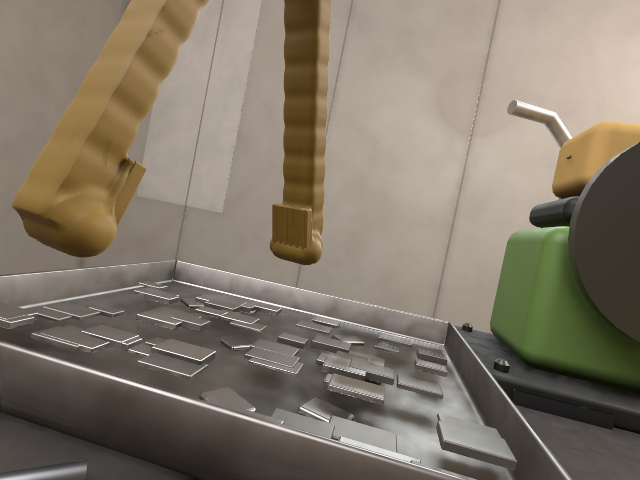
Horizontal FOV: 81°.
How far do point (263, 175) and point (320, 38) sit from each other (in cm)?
208.0

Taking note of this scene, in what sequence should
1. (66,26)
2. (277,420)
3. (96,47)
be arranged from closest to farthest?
(277,420)
(66,26)
(96,47)

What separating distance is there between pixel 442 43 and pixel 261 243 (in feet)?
5.027

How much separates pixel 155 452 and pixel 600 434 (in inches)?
22.94

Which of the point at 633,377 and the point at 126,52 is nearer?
the point at 126,52

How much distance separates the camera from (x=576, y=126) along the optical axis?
1969mm

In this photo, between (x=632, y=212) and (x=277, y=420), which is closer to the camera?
(x=277, y=420)

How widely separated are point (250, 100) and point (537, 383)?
2.157m

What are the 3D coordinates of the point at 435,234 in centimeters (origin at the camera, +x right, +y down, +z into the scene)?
(64.3, -3.1, 209.6)

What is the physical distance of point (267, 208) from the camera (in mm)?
2274

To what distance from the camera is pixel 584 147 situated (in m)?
0.732

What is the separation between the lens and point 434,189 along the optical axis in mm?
2098

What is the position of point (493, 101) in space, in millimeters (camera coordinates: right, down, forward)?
(942, -752, 2043)

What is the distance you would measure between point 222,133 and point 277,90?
426 mm

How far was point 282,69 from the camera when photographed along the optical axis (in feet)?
7.412

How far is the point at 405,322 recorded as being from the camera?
83.6cm

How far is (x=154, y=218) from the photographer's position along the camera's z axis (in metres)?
2.411

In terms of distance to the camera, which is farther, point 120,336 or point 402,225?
point 402,225

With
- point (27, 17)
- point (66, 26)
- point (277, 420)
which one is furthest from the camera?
point (66, 26)

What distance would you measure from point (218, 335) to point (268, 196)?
1.723m

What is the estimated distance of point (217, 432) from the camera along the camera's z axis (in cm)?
28.4

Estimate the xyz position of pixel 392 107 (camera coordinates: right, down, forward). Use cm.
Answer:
(41.2, -75.4, 214.1)

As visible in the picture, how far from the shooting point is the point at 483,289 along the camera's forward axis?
6.725 feet
